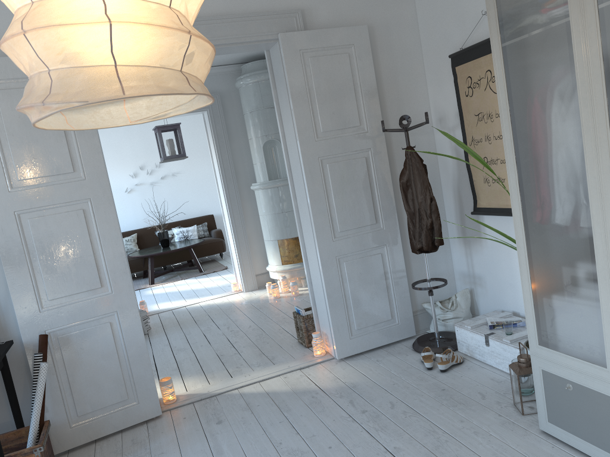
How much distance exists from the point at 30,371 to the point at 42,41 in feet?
9.93

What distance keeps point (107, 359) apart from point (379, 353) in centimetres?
188

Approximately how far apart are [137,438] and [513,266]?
8.75 feet

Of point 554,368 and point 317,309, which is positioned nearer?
point 554,368

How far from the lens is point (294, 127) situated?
3.72 meters

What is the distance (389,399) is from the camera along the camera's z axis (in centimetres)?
315

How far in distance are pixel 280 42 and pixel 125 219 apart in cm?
729

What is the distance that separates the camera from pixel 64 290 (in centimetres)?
316

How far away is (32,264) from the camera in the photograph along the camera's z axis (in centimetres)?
308

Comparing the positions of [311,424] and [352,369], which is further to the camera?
[352,369]

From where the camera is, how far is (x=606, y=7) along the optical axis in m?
3.96

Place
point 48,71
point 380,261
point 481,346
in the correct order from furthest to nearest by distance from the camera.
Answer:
point 380,261
point 481,346
point 48,71

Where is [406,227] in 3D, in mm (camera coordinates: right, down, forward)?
(783, -86, 4072)

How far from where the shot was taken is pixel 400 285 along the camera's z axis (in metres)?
3.99

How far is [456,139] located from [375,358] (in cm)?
178

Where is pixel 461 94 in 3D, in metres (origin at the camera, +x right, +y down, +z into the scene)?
(1.08, -0.99, 3.63)

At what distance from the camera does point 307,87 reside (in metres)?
3.64

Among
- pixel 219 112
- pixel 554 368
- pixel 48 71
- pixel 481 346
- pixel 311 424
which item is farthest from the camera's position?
pixel 219 112

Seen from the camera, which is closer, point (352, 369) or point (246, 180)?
point (352, 369)

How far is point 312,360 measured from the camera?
13.0 ft

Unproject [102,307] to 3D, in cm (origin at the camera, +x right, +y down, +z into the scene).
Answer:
(-125, 43, 327)

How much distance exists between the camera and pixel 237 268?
22.3 ft

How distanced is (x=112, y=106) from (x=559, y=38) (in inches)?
177
